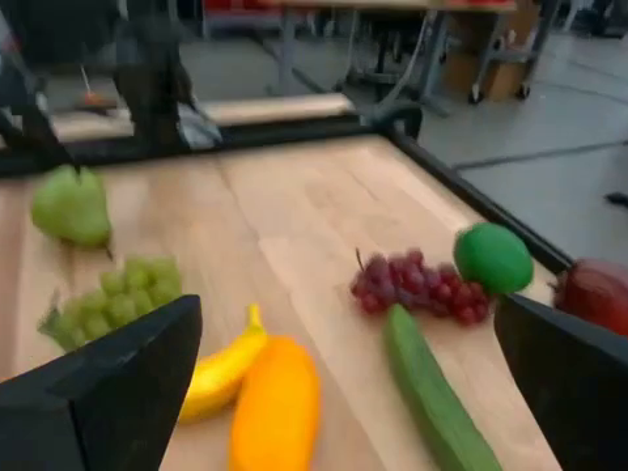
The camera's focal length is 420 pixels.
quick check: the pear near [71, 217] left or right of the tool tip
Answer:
left
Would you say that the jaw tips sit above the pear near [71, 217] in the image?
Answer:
no
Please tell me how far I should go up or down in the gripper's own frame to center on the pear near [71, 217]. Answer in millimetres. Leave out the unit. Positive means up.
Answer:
-73
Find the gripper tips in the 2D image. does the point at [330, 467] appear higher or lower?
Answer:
lower
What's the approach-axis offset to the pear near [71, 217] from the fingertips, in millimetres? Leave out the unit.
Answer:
302
